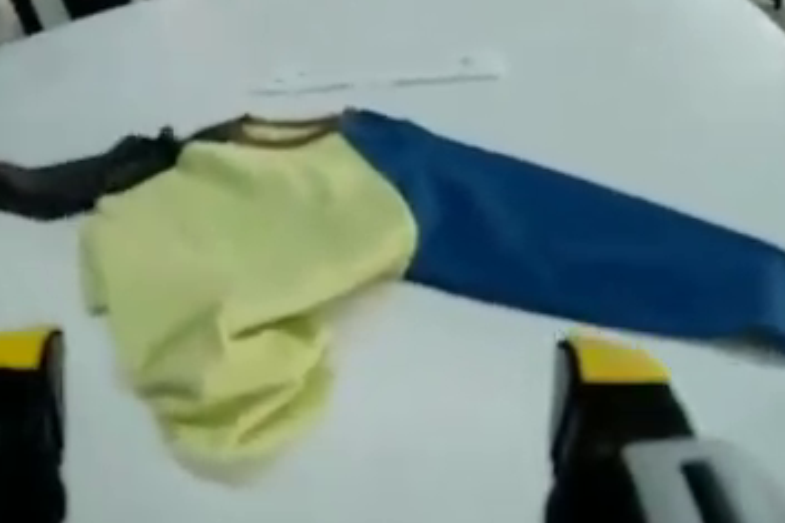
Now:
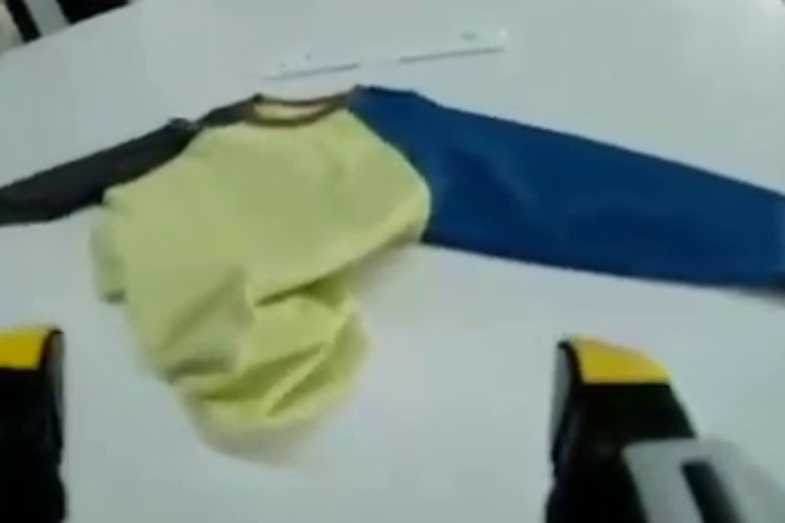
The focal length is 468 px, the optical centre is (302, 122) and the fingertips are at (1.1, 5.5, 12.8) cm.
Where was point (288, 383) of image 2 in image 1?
[258, 414]
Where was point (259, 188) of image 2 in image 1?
[245, 209]
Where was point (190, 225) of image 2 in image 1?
[174, 244]
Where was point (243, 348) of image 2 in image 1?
[209, 382]
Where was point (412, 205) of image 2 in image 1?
[398, 239]
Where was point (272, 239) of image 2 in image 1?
[255, 264]
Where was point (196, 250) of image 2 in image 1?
[180, 270]
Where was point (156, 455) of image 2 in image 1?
[131, 471]
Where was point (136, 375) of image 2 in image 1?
[117, 390]
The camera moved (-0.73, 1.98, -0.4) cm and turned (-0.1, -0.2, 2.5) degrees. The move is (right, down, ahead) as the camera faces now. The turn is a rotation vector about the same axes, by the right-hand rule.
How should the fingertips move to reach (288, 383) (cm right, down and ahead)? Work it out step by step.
Match in image 1: (258, 414)
Lens distortion: too large to triangulate
Depth by eye ≈ 22.4 cm
Right of the camera ≈ -0.7 cm
Down from the camera ≈ 14.0 cm
From the fingertips = (right, down, depth) - fingertips = (-0.7, 14.0, 22.4) - (1.1, 5.5, 12.8) = (-1.8, 8.5, 9.6) cm
Between the fingers? no
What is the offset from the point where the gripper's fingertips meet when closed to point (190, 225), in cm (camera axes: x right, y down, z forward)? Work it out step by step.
Match in image 1: (174, 244)
Lens distortion: too large to triangulate
Depth by eye ≈ 37.1 cm
Right of the camera ≈ -9.2 cm
Down from the camera ≈ 8.5 cm
From the fingertips = (right, down, depth) - fingertips = (-9.2, 8.5, 37.1) - (1.1, 5.5, 12.8) = (-10.3, 3.0, 24.3) cm
Between the fingers? no
